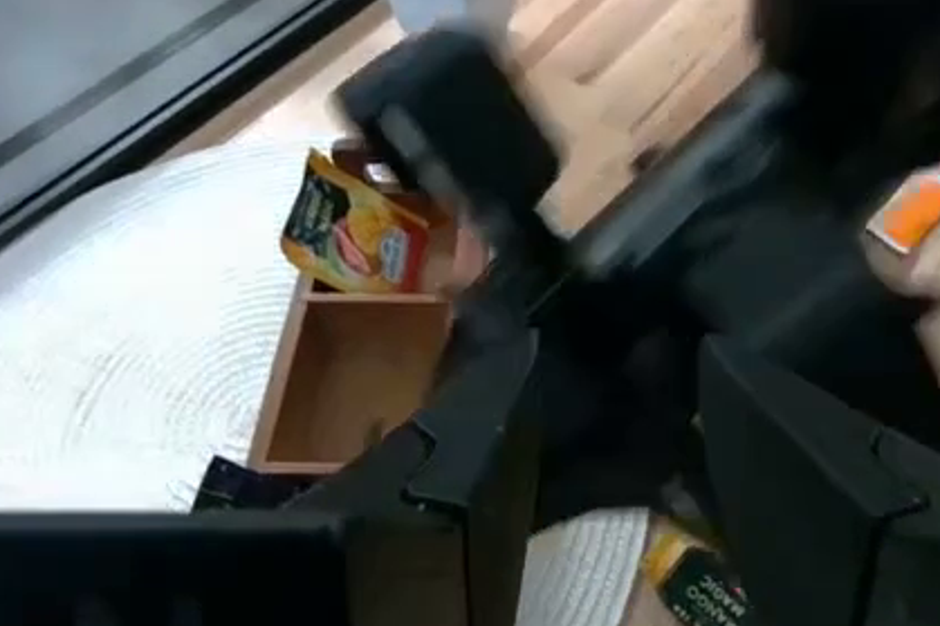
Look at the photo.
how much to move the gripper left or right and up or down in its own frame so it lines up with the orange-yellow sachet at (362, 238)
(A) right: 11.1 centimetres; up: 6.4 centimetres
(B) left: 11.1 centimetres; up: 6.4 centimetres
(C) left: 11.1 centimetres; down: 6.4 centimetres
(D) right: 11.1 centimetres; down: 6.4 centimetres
(C)
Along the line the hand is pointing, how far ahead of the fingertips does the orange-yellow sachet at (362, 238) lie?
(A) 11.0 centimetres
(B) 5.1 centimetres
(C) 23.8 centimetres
(C)
